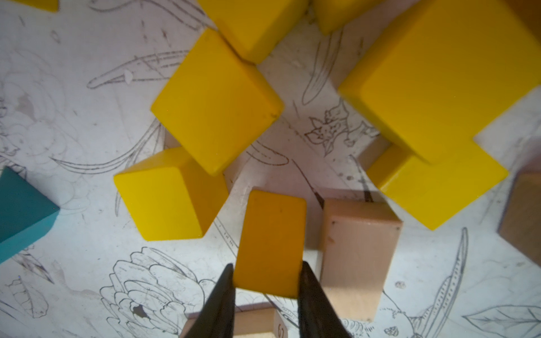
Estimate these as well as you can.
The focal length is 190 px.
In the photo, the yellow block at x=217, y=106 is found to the left of the gripper.
